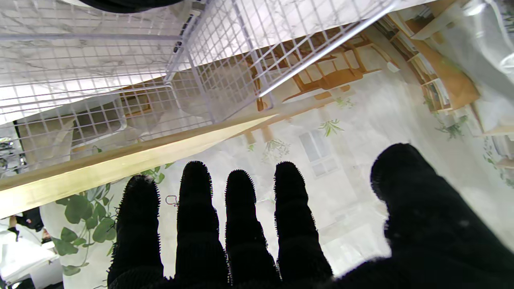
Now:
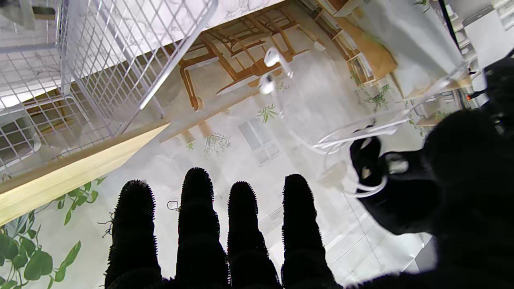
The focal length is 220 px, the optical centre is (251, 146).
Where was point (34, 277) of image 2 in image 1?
[100, 239]
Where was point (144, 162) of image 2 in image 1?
[208, 155]
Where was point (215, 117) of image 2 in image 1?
[277, 124]
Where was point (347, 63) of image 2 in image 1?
[422, 87]
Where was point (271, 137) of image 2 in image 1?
[330, 151]
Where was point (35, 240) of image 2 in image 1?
[107, 207]
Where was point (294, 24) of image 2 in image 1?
[367, 43]
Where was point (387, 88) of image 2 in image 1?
[465, 119]
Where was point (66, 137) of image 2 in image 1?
[148, 122]
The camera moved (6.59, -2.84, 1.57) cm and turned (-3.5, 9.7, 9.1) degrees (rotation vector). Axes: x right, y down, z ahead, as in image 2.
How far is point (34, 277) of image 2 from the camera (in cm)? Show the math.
In image 1: (100, 239)
Lens distortion: too large to triangulate
Depth by eye ≈ 54.0 cm
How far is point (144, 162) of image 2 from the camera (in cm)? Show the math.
In image 1: (208, 155)
Lens distortion: small
Corrected for the turn = (208, 155) rotated by (3.5, -9.7, -9.1) degrees = (169, 152)
Parallax in x = 169 − 144 = 25 px
Pixels from centre = 169 − 251 = -82 px
Depth = (focal length × move right − pixels from centre × move ahead) ÷ parallax = (220 × 6.59 − (-82) × 1.57) ÷ 25 = (1449.8 − (-128.74)) ÷ 25 = 1578.54 ÷ 25 = 63.1 cm
